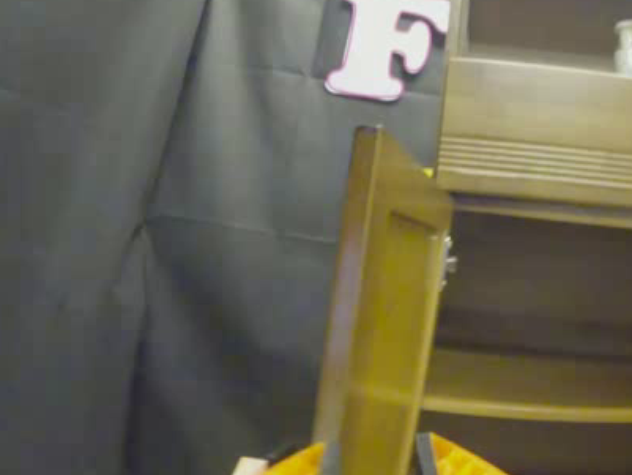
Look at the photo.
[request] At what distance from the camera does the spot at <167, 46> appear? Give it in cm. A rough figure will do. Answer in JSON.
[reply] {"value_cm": 107}
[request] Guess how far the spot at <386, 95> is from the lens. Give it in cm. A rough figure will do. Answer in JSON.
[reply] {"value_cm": 112}
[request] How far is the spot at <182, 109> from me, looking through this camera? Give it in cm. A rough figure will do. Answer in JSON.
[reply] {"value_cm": 110}
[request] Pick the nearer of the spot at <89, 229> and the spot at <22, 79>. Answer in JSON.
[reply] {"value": "spot at <22, 79>"}
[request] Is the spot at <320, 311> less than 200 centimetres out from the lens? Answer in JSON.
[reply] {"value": true}
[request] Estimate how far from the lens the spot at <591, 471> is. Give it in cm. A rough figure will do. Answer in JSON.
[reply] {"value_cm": 75}
